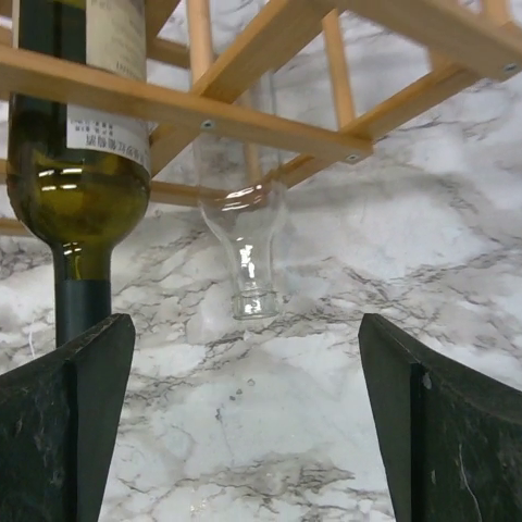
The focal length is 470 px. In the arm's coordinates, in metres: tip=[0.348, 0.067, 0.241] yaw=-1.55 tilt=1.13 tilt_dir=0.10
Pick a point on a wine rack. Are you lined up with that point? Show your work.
Wine rack: at (477, 44)
Going straight down, the gripper lands at: (311, 361)
Offset right in the picture ≈ 0.094 m
Offset up in the picture ≈ 0.125 m
Picture right, in the arm's axes = (cos(yaw), sin(yaw)) = (cos(-1.55), sin(-1.55)) = (0.021, -1.000)
Picture up, in the arm's axes = (-sin(yaw), cos(yaw)) = (1.000, 0.021)
Move = offset right × picture right + offset up × picture up = 0.094 × (0.021, -1.000) + 0.125 × (1.000, 0.021) = (0.127, -0.091) m
New position = tip + move = (0.348, 0.067) + (0.127, -0.091) = (0.475, -0.024) m
Length of the move = √(0.127² + (-0.091)²) = 0.156 m
Lined up (within 0.02 m)? 0.156 ≥ 0.02, so no
